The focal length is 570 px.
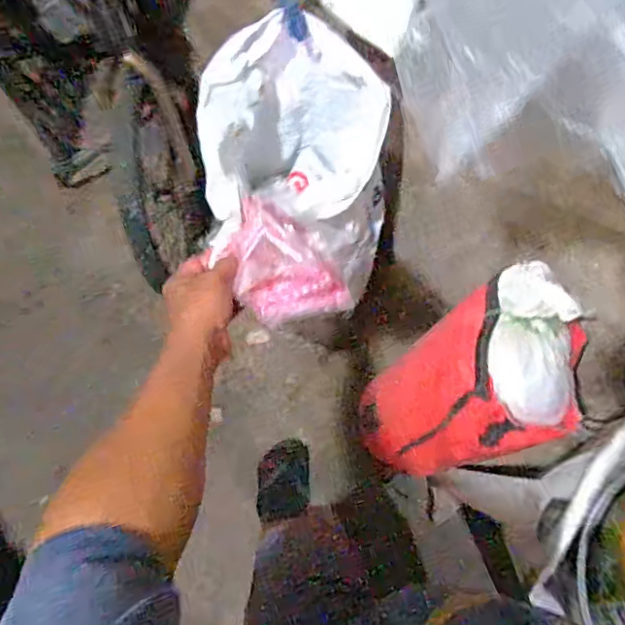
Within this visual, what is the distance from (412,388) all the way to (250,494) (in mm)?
445

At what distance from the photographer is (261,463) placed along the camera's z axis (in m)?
1.295

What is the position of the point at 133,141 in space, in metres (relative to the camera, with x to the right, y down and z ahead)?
(-0.353, -0.338, 1.130)

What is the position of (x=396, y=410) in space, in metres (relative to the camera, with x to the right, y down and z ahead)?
(0.168, 0.195, 1.145)

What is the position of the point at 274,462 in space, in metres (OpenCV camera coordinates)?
(-0.087, 0.339, 1.297)

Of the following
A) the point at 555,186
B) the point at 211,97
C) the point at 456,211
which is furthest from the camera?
the point at 456,211

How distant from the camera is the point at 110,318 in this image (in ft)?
4.051

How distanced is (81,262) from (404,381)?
80.6 cm

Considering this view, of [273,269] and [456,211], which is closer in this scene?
[273,269]

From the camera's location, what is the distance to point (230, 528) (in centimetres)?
121.1

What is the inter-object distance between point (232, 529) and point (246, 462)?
0.475ft

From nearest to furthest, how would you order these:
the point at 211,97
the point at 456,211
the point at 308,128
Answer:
1. the point at 211,97
2. the point at 456,211
3. the point at 308,128

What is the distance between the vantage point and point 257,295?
0.593 metres

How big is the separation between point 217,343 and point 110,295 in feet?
2.634

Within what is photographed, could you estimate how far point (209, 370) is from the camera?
52.2 cm

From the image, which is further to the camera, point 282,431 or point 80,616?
point 282,431

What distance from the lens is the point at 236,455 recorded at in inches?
50.49

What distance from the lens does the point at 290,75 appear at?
3.406ft

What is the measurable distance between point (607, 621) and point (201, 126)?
909mm

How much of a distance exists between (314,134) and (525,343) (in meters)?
0.617

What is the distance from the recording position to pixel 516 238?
955 millimetres

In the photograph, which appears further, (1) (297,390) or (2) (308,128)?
(1) (297,390)

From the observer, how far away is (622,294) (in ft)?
2.732
